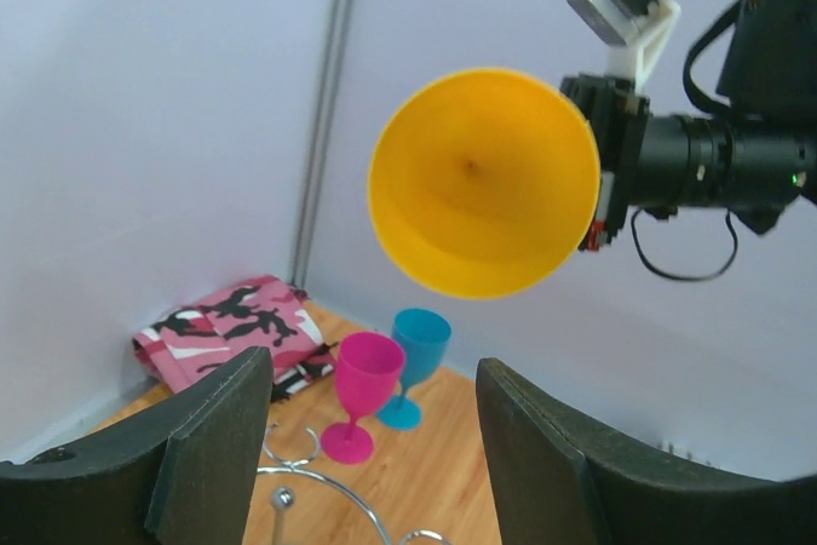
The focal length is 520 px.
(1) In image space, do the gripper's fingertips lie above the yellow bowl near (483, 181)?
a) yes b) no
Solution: b
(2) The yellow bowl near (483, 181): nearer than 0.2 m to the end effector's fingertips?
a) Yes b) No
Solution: a
